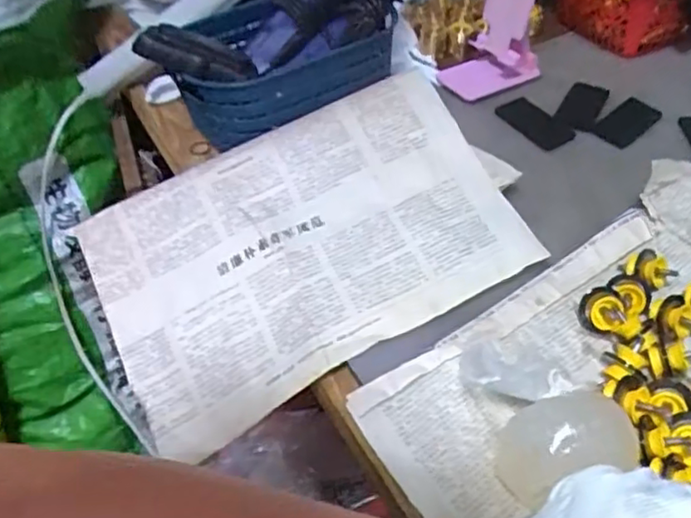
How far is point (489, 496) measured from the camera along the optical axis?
0.392 m

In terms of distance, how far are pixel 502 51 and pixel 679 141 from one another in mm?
212

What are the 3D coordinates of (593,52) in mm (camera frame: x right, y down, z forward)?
(296, -247, 720)

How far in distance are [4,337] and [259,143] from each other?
1.374 feet

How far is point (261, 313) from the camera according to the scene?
1.677 feet

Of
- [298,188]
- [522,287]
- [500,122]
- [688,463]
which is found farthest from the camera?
[500,122]

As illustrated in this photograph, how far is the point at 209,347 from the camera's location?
1.673 feet

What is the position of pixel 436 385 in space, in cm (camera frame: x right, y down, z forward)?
(6.4, 8.7, 44.3)

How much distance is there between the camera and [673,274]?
1.553 ft

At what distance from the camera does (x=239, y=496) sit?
33.7cm

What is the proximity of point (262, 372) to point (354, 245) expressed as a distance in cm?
12.0

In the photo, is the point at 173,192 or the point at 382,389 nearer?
the point at 382,389

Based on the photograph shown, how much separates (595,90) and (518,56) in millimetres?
95

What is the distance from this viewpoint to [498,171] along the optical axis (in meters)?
0.540

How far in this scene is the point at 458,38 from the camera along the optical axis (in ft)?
2.440

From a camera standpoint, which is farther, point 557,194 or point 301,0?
point 301,0

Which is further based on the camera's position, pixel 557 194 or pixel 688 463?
pixel 557 194

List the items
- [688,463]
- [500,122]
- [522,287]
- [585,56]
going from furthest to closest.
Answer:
[585,56], [500,122], [522,287], [688,463]

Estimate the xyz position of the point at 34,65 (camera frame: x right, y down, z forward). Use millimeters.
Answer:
(-316, -200, 691)

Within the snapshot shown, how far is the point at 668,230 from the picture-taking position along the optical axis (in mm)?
515

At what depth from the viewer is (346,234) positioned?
527 mm

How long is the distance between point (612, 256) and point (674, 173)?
3.67 inches

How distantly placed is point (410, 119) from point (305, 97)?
106 millimetres
